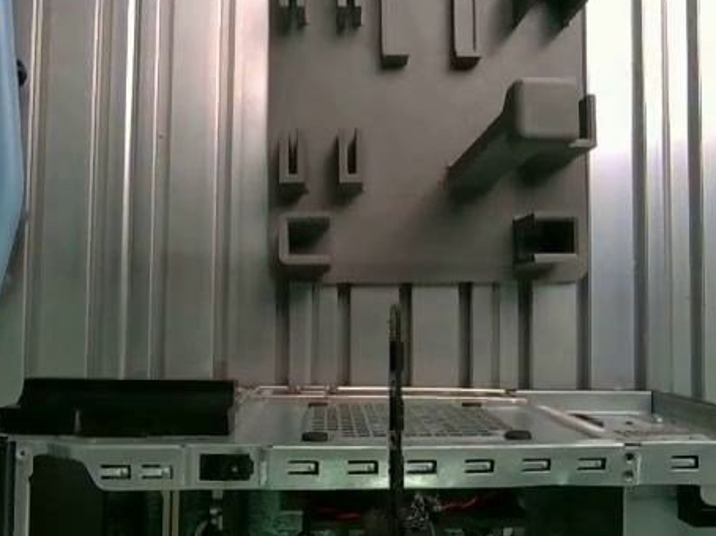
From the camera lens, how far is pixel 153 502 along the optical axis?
37.4cm

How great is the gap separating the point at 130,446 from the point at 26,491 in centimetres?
4.4

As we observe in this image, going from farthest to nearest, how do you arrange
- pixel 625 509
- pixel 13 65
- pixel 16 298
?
pixel 16 298, pixel 13 65, pixel 625 509

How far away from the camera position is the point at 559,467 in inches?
9.28

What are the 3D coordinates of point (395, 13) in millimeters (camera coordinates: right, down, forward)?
(24, -163, 404)

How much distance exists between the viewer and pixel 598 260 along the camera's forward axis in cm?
41.6

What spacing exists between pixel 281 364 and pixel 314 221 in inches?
3.87

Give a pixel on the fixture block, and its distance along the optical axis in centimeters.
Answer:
[423,120], 40.9 centimeters

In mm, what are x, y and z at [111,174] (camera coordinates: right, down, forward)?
(-158, -60, 402)

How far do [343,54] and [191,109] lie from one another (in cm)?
10.4

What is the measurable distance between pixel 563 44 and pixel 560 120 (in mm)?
178

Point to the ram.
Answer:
[396,390]

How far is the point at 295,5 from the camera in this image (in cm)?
39.4

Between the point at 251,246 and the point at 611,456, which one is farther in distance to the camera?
the point at 251,246

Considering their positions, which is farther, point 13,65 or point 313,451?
point 13,65

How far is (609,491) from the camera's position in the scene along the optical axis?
26.3cm

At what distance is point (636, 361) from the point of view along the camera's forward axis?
41.2 centimetres

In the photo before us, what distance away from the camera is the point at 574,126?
272mm

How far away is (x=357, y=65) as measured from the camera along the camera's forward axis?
41.0 cm
